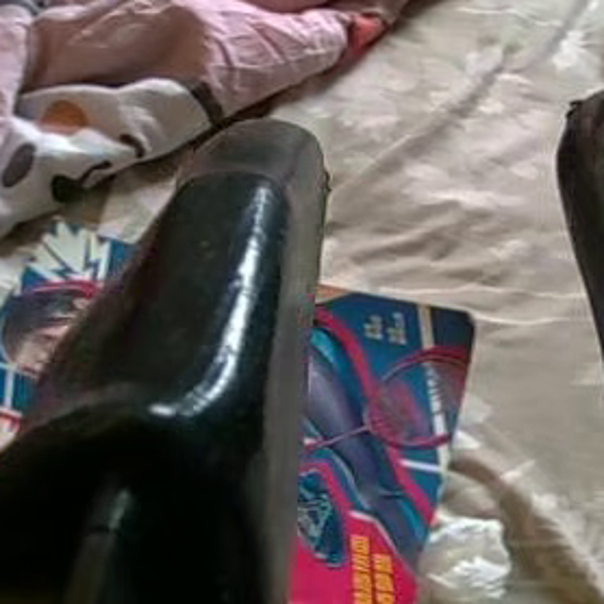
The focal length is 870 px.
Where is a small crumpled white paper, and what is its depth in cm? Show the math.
Position in the image: (459, 568)
Opposite edges: (422, 581), (507, 581)
Span in the image = 507 − 422 = 85 px
Physical span ≈ 3.1 cm
Distance = focal length × physical span ÷ span in the image = 870 × 3.1 ÷ 85 = 31.7 cm
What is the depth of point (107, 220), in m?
0.434
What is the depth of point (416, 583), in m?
0.320
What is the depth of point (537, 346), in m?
0.409
